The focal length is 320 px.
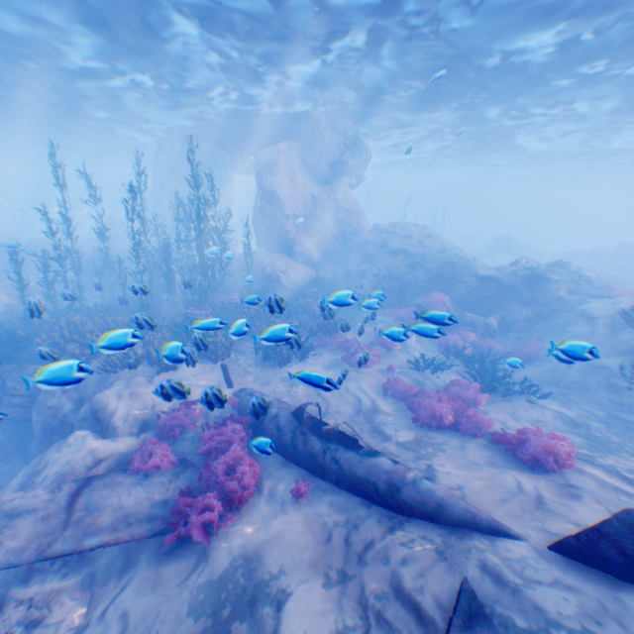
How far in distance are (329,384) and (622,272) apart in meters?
35.4

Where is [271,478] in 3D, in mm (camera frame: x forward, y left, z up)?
(7082, 1007, -3618)

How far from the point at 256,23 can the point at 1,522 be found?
16.4 m

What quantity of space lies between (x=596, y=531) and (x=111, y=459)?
9.20m

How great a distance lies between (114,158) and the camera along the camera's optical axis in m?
46.2

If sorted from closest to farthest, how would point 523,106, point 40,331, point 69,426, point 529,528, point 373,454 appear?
1. point 529,528
2. point 373,454
3. point 69,426
4. point 40,331
5. point 523,106

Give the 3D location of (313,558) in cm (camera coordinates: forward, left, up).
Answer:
(493, 5, -375)

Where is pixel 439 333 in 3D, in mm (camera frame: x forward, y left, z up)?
(6059, -2338, -312)

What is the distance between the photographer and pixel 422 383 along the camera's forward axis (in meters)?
12.0

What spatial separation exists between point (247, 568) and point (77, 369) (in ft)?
13.0

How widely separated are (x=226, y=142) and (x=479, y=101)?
61.3ft

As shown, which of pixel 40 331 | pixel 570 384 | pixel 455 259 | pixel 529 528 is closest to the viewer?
pixel 529 528

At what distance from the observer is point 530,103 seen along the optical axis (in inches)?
747

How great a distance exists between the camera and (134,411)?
9172mm

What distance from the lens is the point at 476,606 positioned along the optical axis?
12.1ft

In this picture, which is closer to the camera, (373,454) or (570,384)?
(373,454)

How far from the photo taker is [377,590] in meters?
4.18

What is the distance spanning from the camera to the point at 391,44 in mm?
13141

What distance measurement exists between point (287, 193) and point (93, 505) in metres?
19.0

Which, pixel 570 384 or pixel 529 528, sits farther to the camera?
pixel 570 384

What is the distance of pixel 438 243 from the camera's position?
22203mm

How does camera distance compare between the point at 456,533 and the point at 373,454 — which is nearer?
the point at 456,533

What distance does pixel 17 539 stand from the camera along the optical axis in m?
5.04
